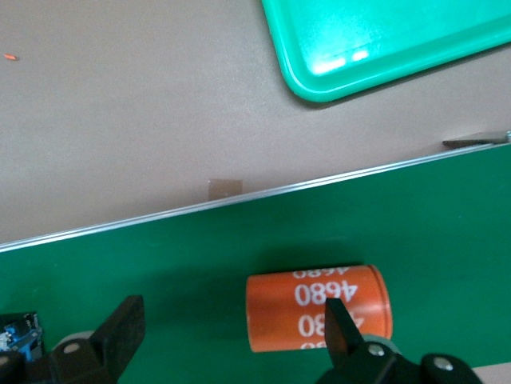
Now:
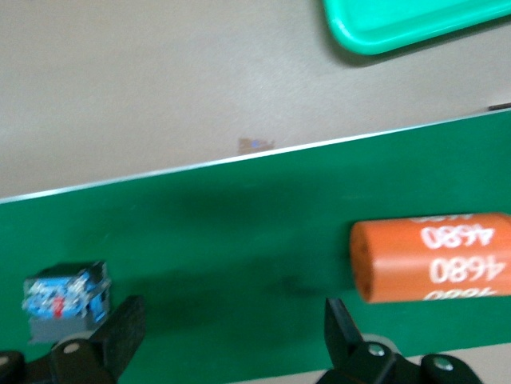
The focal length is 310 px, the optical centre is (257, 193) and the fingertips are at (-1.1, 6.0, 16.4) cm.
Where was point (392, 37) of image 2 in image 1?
[343, 85]
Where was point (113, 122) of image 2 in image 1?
[94, 168]
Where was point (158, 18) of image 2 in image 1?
[129, 72]
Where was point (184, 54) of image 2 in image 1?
[154, 103]
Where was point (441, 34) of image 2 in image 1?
[390, 80]
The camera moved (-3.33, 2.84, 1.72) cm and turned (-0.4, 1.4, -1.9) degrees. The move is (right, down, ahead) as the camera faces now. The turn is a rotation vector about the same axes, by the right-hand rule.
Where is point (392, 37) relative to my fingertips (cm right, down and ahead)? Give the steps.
Match in image 1: (343, 85)
Lens distortion: small
With the camera's turn undone = (343, 85) rotated by (0.4, -1.4, 1.9) degrees = (339, 86)
Disparity in x = 339 − 392 = -53 px
Pixels from centre = 339 − 257 = 82 px
Depth = (focal length × move right − pixels from centre × move ahead) / disparity = (310 × (-3.33) − 82 × 1.72) / (-53) = (-1032.3 − 141.04) / (-53) = -1173.34 / (-53) = 22.1 cm
Right of the camera = (x − centre x) × depth / focal length = (392 − 257) × 22.1 / 310 = 9.6 cm
Down from the camera = (y − centre y) × depth / focal length = (37 − 193) × 22.1 / 310 = -11.1 cm
Offset = (right, down, depth) − fingertips = (9.6, -11.1, 22.1) − (-1.1, 6.0, 16.4) = (10.7, -17.1, 5.7) cm
Would closing now pinch that exact spot? no
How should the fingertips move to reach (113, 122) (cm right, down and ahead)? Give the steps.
Match in image 1: (94, 168)
Lens distortion: small
With the camera's turn undone = (94, 168) rotated by (0.4, -1.4, 1.9) degrees = (85, 160)
Disparity in y = 160 − 122 = 38 px
Pixels from centre = 160 − 193 = -33 px
Depth = (focal length × move down − pixels from centre × move ahead) / disparity = (310 × 2.84 − (-33) × 1.72) / 38 = (880.4 − (-56.76)) / 38 = 937.16 / 38 = 24.7 cm
Right of the camera = (x − centre x) × depth / focal length = (113 − 257) × 24.7 / 310 = -11.5 cm
Down from the camera = (y − centre y) × depth / focal length = (122 − 193) × 24.7 / 310 = -5.7 cm
Offset = (right, down, depth) − fingertips = (-11.5, -5.7, 24.7) − (-1.1, 6.0, 16.4) = (-10.4, -11.7, 8.3) cm
Would closing now pinch that exact spot? no
